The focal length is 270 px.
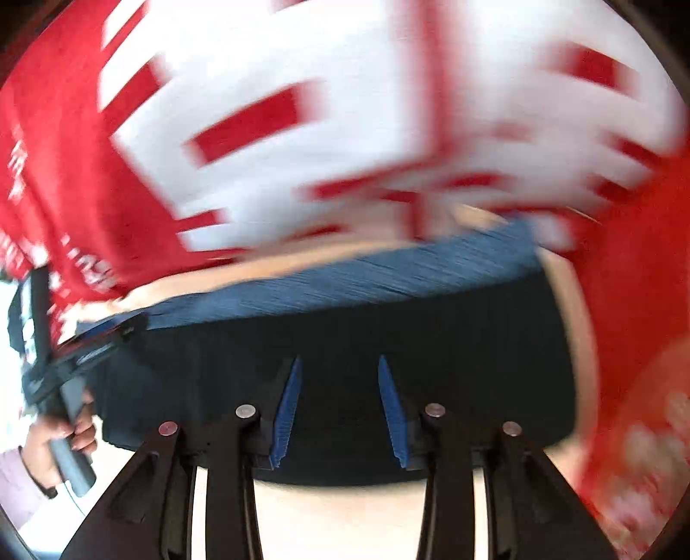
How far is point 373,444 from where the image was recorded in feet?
0.460

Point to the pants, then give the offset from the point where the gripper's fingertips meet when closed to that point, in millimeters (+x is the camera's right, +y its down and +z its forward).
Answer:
[336, 387], offset (-2, 22, 29)

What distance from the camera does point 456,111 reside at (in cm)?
7.8

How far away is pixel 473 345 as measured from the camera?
13.6 centimetres

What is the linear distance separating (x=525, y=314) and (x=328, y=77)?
155mm

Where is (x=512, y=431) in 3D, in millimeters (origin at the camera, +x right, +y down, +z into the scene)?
(54, 43, 61)

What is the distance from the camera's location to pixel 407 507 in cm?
12.1

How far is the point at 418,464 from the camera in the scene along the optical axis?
0.065m

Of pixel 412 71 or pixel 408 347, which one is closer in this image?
pixel 412 71

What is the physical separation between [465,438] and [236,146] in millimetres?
143

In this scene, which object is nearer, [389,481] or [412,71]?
[412,71]

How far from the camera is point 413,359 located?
0.147m

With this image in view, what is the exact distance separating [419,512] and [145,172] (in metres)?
0.263

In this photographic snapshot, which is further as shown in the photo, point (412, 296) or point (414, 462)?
point (412, 296)

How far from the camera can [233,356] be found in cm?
19.2

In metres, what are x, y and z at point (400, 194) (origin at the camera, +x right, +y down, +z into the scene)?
(0.034, -0.055, 0.137)

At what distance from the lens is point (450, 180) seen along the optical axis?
4.73 inches

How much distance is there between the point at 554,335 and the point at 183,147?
22.6 cm
